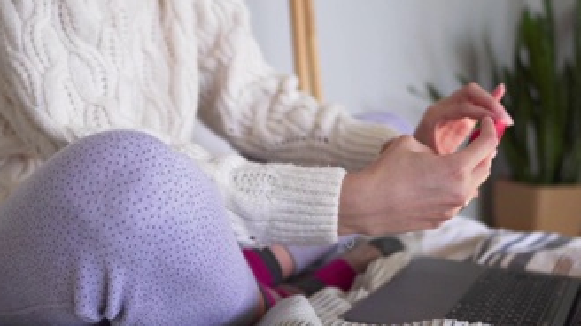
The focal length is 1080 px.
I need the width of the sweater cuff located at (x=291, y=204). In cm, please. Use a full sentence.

The width of the sweater cuff located at (x=291, y=204) is 7.8 cm.

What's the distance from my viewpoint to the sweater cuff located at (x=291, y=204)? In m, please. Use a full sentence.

The camera is separated from the sweater cuff located at (x=291, y=204) by 1.089 m.

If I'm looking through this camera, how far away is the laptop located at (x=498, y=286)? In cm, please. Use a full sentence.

From the viewpoint of this photo, the laptop located at (x=498, y=286) is 120.1 cm away.

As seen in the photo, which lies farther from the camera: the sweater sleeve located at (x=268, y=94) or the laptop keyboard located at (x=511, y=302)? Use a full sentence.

Between the sweater sleeve located at (x=268, y=94) and the laptop keyboard located at (x=511, y=302), the object deeper in the scene is the sweater sleeve.

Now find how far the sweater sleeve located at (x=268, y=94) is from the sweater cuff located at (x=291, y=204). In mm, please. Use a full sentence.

The vector from the sweater cuff located at (x=291, y=204) to the sweater sleeve located at (x=268, y=94) has a length of 387 mm.

